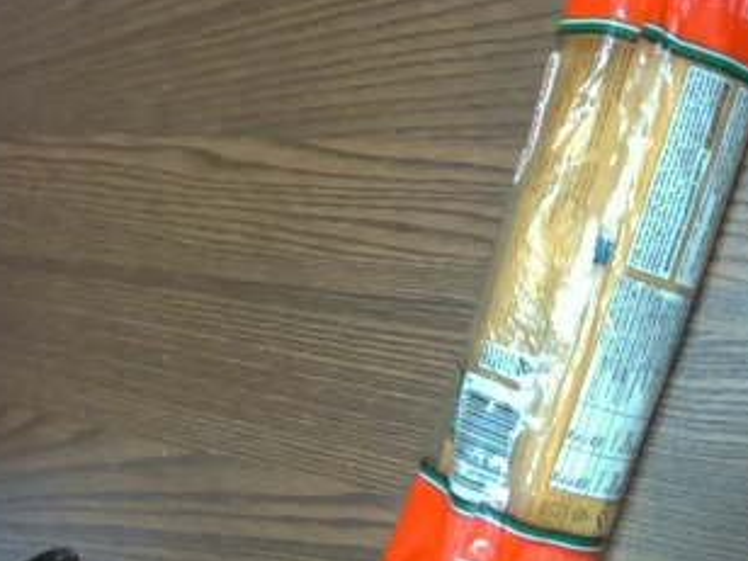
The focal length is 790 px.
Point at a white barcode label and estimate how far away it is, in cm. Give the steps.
Pixel: (486, 423)
Edge pixels: (474, 499), (495, 385)
Size in pixels = √((495 - 474)² + (499 - 385)²) = 116 px
Real size ≈ 4.3 cm
Distance from the camera = focal length × real size / size in pixels = 790 × 4.3 / 116 = 29.3 cm
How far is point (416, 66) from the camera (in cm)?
36.9
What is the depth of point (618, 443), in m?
0.290
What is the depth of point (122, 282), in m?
0.438
